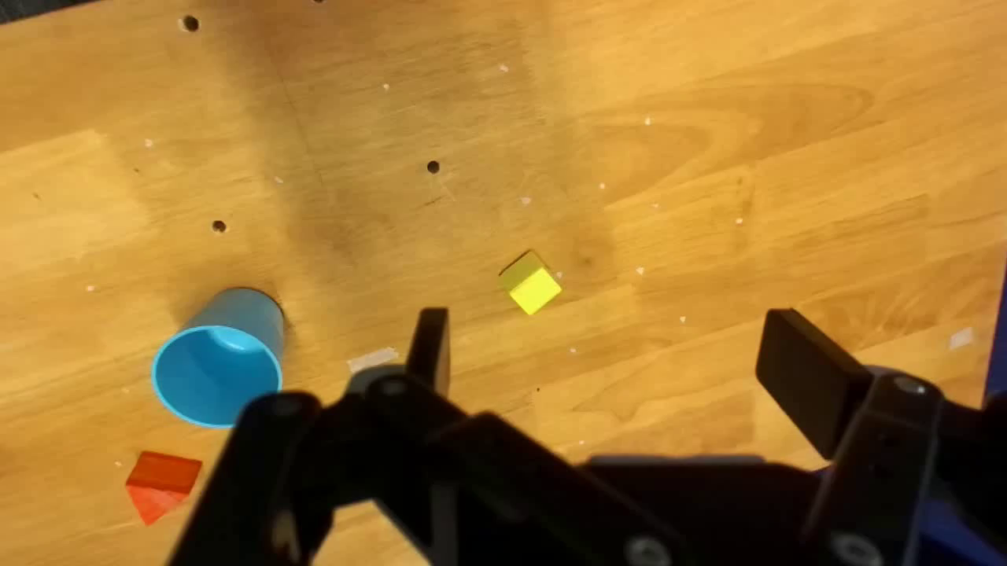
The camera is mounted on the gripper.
From this vantage point, how far off is the yellow cube in inches? A rough figure will do. Leave out the unit.
18
Estimate the distance that separates the cup at (215, 370) and the yellow cube at (529, 284). In inches, please. A rough figure will do. Leave out the unit.
9
Range to the cup in inches? A rough figure will do. Leave out the unit.
17
